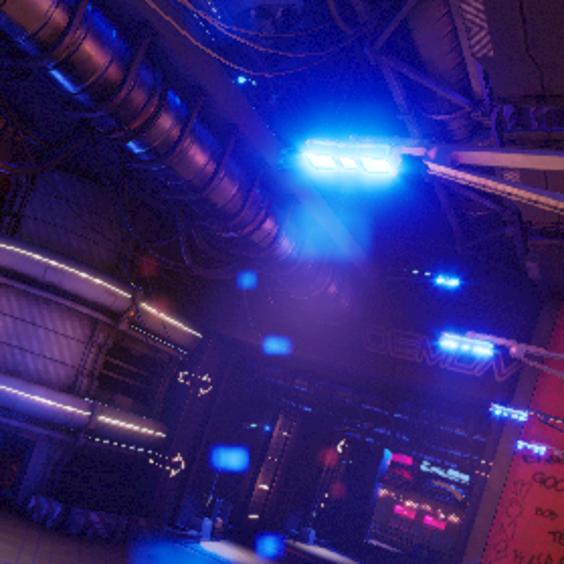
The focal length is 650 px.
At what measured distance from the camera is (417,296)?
2520 centimetres

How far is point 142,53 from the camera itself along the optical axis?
1356cm

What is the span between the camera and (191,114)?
49.5ft

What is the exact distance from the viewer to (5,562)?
52.8 ft

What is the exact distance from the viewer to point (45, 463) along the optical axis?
75.9 ft

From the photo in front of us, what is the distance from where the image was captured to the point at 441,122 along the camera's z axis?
16.9 metres

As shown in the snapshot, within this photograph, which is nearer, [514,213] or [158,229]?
[514,213]

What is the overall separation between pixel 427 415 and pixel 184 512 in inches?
490

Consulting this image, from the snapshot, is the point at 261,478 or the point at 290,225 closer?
the point at 290,225

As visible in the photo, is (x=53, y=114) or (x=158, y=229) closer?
(x=53, y=114)

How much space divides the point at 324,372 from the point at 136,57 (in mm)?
17853

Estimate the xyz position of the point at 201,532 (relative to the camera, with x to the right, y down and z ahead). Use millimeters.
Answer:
(-3792, 11764, 28513)

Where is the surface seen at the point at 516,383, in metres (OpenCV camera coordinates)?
(8.00, 3.60, 22.21)

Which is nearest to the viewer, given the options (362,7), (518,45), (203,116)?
(518,45)

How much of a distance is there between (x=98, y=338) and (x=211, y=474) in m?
10.7

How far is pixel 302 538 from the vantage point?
1551 inches

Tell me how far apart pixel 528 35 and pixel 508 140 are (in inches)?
117

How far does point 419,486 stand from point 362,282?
3874cm

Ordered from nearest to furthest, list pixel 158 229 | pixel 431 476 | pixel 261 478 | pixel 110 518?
pixel 110 518, pixel 158 229, pixel 261 478, pixel 431 476

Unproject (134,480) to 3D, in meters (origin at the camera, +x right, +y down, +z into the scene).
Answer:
(-6.59, 8.89, 27.46)

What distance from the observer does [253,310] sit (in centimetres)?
2795

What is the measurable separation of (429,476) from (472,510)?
38.9 metres

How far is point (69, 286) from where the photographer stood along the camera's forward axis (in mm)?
23172
